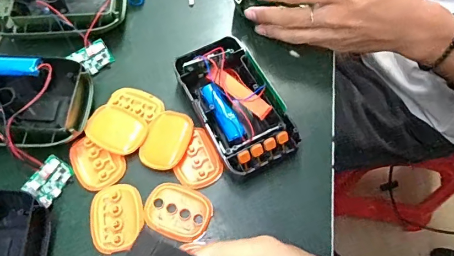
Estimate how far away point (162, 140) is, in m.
0.384
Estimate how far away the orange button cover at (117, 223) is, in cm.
35.6
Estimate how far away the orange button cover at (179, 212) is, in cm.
35.8
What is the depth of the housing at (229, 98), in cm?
38.7
